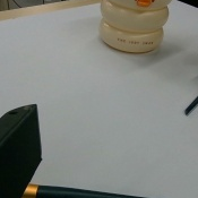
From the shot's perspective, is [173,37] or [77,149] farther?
[173,37]

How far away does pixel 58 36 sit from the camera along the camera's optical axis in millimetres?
394

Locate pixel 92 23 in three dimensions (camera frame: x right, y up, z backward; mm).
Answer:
(-12, 139, -452)

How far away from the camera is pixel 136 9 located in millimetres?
323

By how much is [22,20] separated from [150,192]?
362mm

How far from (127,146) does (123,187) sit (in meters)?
0.043

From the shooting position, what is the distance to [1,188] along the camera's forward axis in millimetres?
68

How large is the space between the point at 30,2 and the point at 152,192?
7.273ft

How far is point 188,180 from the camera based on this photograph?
7.97 inches

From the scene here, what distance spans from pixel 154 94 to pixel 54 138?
13.3 centimetres

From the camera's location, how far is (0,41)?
36.5cm

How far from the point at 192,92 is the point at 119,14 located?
0.144 m

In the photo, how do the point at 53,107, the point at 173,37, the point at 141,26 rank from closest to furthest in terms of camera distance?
the point at 53,107 < the point at 141,26 < the point at 173,37

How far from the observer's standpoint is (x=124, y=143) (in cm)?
23.0

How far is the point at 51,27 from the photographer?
420 millimetres

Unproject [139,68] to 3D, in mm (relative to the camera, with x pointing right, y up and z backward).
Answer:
(57, 42, -339)

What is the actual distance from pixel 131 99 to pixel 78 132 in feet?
0.269

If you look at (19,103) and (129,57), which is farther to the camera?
(129,57)

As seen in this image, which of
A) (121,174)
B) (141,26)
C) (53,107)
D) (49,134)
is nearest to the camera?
(121,174)

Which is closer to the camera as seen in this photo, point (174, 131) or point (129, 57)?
point (174, 131)

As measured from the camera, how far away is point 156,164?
213mm

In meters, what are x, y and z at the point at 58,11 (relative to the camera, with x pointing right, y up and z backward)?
(-0.078, 0.168, -0.481)

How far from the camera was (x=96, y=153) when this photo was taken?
8.60 inches
